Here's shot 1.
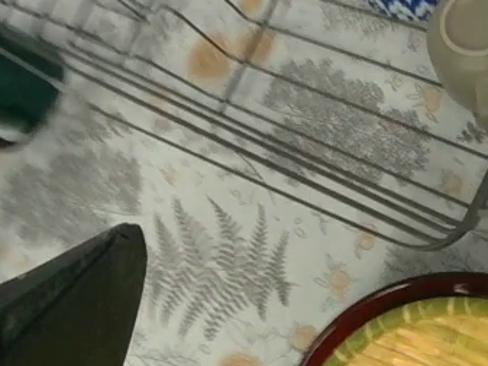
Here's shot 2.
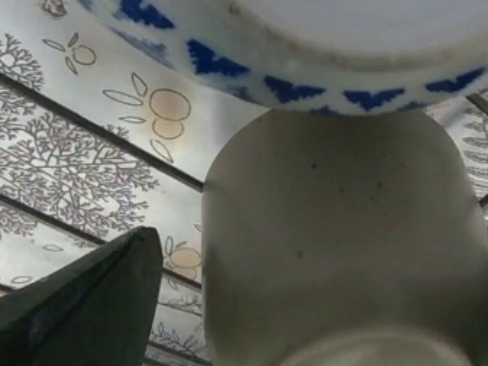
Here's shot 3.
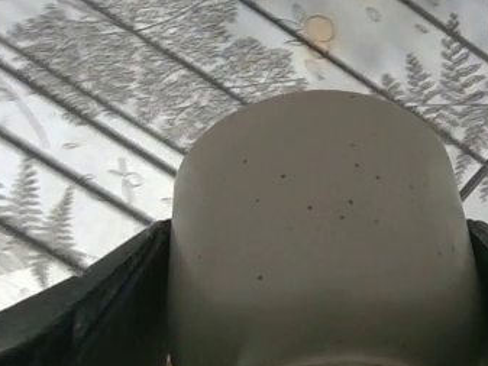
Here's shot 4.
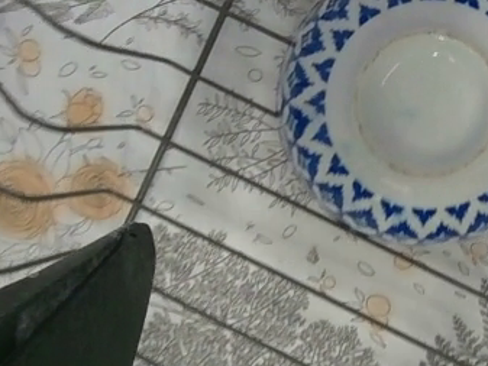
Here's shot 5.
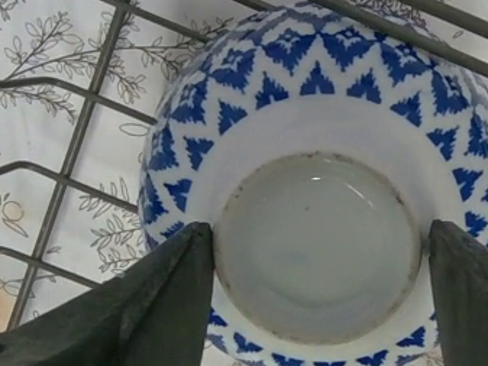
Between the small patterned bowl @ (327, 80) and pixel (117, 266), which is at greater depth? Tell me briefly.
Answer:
Farther: pixel (117, 266)
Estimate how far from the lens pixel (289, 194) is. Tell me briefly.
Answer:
It's roughly 5.4 inches from the lens.
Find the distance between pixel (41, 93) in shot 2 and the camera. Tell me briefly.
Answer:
I'd say 6.6 inches.
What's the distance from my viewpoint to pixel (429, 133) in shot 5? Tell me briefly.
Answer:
Maybe 5.7 inches.
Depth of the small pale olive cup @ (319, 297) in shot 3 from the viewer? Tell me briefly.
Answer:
That's 3.9 inches.
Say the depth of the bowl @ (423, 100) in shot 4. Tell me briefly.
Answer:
About 7.6 inches from the camera.
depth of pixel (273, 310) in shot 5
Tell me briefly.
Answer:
5.7 inches.
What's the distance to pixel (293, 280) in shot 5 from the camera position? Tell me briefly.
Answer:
Maybe 5.6 inches.
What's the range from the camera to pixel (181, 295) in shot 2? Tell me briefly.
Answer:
Approximately 8.7 inches.
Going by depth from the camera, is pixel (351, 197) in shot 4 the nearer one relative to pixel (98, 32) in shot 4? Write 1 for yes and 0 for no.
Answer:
1
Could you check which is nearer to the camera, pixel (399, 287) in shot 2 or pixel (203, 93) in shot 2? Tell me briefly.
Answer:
I'd say pixel (399, 287) in shot 2.
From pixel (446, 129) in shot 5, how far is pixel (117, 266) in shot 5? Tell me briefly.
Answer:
They're about 5.6 inches apart.
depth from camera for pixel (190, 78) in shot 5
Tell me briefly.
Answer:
That's 6.3 inches.
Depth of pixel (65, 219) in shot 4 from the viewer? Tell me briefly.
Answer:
Approximately 12.4 inches.
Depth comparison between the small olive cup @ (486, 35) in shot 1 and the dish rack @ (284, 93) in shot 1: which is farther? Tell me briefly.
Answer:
The dish rack is more distant.
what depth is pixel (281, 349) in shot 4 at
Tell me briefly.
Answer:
11.6 inches, roughly.
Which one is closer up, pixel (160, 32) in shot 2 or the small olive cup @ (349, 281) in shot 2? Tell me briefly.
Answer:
The closer one is pixel (160, 32) in shot 2.
